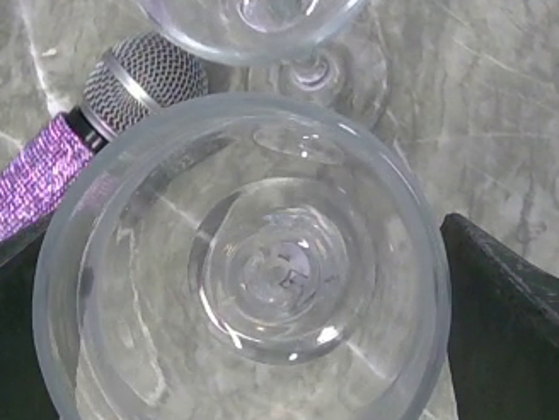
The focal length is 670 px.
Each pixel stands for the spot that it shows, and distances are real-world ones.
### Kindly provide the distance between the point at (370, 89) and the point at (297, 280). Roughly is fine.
A string stretched from the point at (370, 89) to the point at (297, 280) would measure 18 centimeters.

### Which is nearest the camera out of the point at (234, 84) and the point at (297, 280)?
Comparing how far the point at (234, 84) and the point at (297, 280) are from the camera, the nearer is the point at (297, 280).

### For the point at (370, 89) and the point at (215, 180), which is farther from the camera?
Given the point at (370, 89) and the point at (215, 180), the farther one from the lens is the point at (370, 89).

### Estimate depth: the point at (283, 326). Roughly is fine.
The range from the camera to the point at (283, 326) is 15 centimeters.

